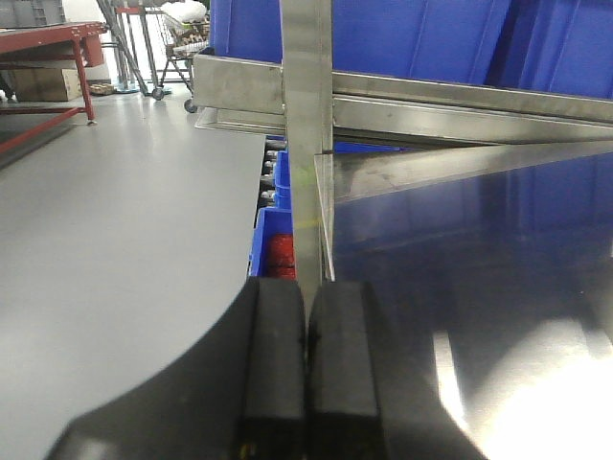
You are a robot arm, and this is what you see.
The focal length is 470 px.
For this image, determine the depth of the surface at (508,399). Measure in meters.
The depth is 0.247 meters.
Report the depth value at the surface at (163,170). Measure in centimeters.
Looks like 260.7 centimeters.
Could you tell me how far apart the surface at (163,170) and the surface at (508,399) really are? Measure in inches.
Somewhere around 99.4 inches.
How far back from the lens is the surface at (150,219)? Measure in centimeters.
Estimated at 202.8 centimeters.
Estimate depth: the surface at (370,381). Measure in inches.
About 3.0 inches.
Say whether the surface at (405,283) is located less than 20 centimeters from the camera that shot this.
No.
